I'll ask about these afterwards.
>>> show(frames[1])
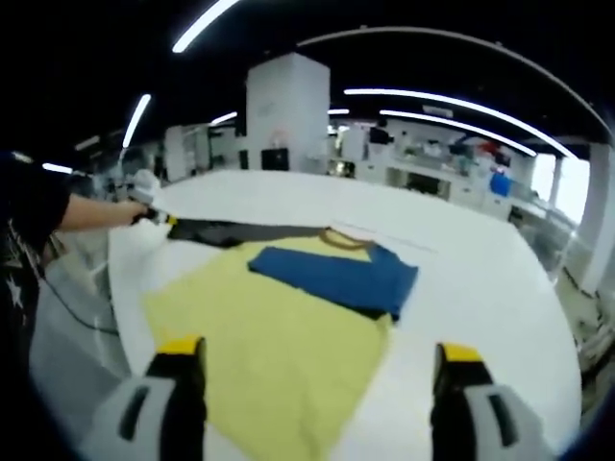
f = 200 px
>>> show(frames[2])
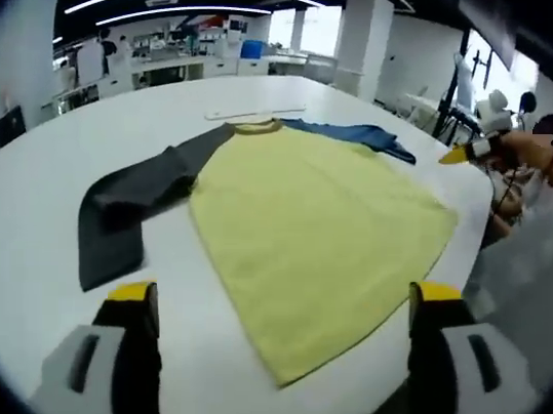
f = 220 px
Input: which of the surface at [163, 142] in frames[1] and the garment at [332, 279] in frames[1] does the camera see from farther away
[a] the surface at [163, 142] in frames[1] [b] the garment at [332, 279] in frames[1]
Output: [a]
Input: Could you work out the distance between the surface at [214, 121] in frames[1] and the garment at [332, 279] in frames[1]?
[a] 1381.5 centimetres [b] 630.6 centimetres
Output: [b]
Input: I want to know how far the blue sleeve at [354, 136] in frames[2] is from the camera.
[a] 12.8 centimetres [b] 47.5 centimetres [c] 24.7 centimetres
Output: [b]
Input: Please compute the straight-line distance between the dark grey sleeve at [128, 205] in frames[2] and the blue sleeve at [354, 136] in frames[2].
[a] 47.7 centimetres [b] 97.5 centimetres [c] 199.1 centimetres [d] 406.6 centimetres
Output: [a]
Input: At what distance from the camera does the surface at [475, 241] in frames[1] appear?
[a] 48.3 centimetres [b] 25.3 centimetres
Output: [a]
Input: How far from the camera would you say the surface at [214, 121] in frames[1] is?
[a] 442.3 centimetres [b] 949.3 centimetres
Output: [a]
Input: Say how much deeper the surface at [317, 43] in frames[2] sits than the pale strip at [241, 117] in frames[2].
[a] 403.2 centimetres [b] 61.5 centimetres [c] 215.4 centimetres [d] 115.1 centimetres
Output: [a]
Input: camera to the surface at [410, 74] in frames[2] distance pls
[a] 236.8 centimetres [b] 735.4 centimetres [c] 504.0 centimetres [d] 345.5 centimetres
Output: [d]
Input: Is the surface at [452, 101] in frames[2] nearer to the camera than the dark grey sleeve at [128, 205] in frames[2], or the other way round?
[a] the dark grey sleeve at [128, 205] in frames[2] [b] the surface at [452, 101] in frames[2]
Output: [a]
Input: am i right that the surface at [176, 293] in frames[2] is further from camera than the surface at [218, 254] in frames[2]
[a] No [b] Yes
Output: [a]
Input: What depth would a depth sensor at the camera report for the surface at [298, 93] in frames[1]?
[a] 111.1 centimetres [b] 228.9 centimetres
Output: [b]
